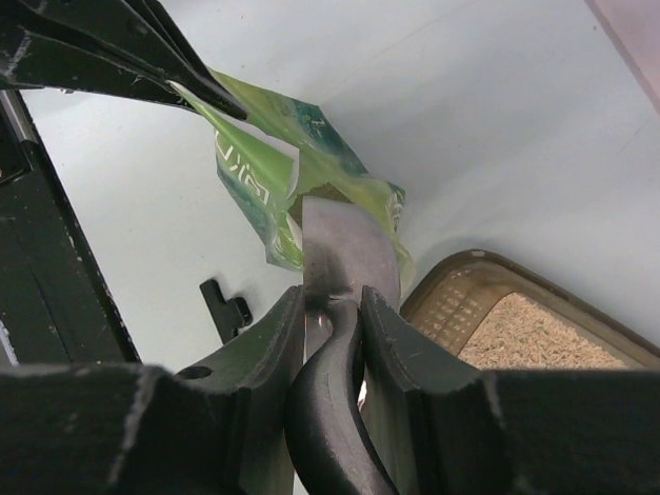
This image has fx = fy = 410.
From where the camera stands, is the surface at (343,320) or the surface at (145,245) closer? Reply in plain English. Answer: Of the surface at (343,320) and the surface at (145,245), nearest the camera position is the surface at (343,320).
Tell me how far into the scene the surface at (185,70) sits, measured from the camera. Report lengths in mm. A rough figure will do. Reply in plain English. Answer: Seen from the camera, the surface at (185,70) lies at a depth of 211 mm.
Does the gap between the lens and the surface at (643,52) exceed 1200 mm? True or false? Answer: False
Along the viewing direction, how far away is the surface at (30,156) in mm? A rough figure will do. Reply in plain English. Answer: The surface at (30,156) has a depth from the camera of 529 mm.
